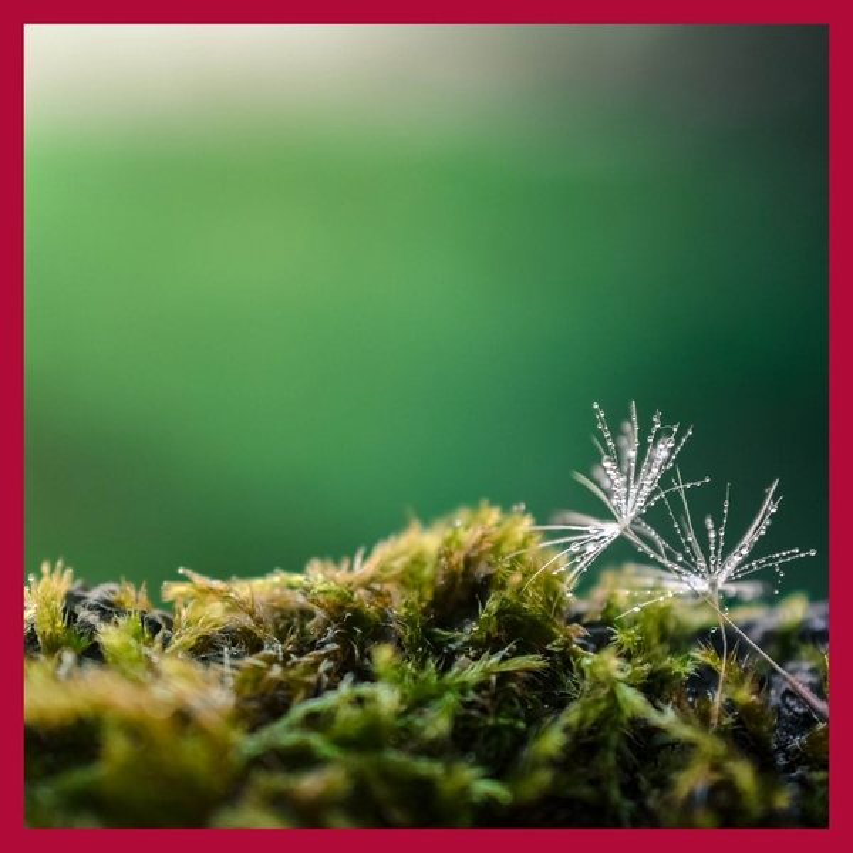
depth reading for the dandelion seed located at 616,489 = 53 millimetres
